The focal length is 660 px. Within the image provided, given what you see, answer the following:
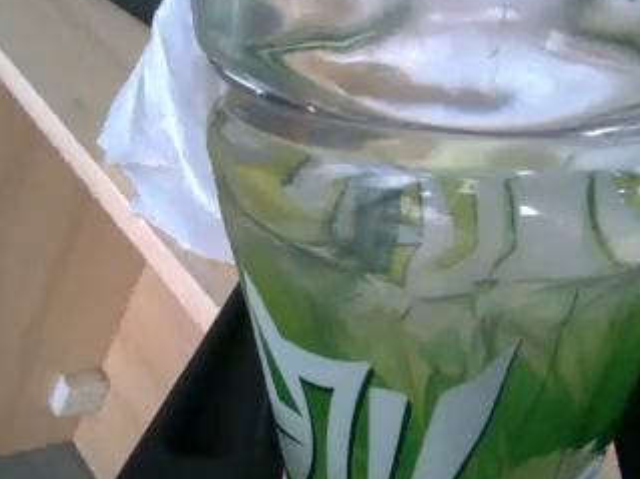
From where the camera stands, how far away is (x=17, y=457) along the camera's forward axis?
135.1 cm

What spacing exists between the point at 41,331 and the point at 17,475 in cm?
34.4

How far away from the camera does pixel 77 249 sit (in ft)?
3.728

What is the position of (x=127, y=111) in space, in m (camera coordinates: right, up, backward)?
(-0.127, 0.085, -0.467)

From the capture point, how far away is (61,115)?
0.524m

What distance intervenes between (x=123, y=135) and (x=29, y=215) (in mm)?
677

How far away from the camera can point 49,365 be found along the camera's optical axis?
1.240m

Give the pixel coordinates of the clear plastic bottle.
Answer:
[440, 421]

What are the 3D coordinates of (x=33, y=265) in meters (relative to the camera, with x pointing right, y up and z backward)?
(-0.449, -0.044, -1.106)

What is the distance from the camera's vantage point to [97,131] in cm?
53.2

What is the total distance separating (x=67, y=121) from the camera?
522 mm

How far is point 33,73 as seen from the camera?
22.82 inches

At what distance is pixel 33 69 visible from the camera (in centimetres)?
58.4
